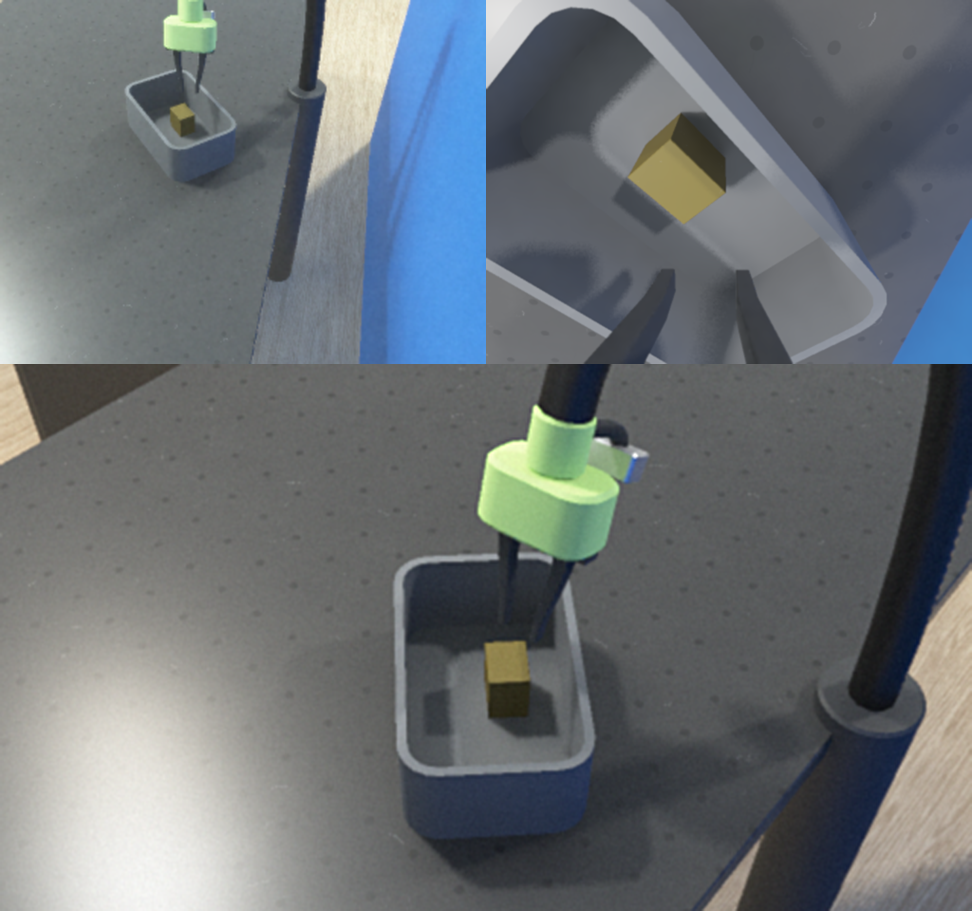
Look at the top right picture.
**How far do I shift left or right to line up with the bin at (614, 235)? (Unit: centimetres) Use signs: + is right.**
-8

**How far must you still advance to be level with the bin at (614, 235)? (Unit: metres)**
0.10

